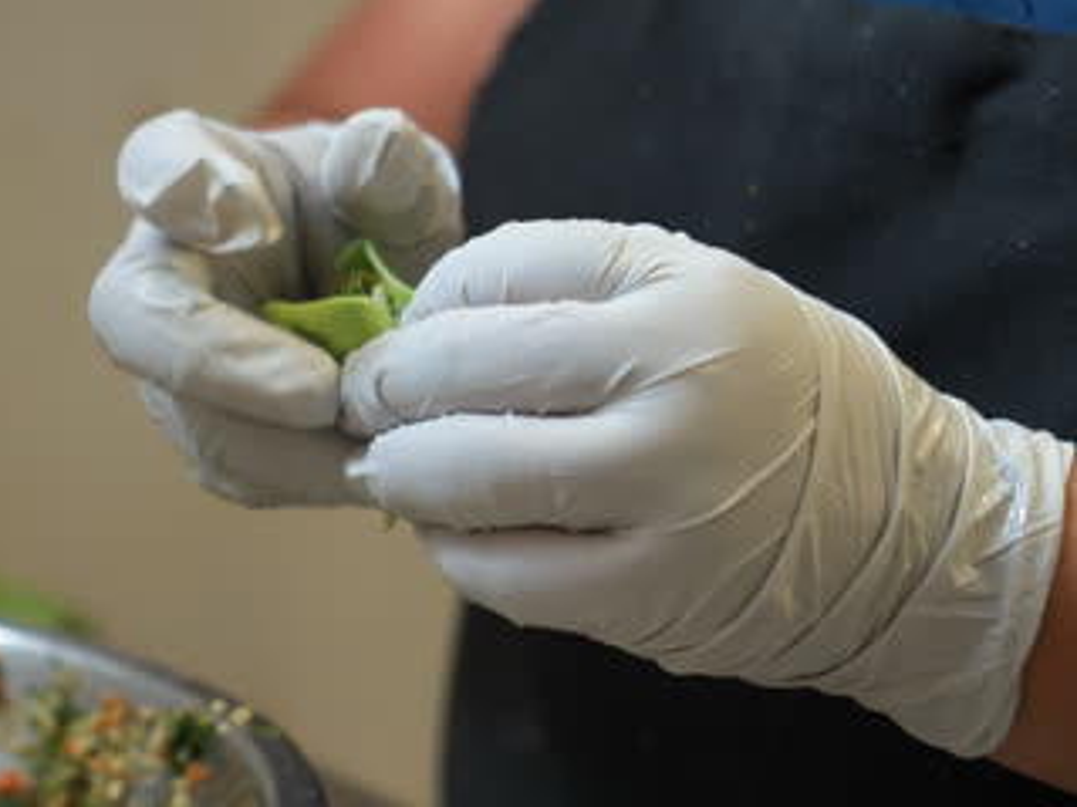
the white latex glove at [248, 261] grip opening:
101 mm.
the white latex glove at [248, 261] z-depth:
816 mm.
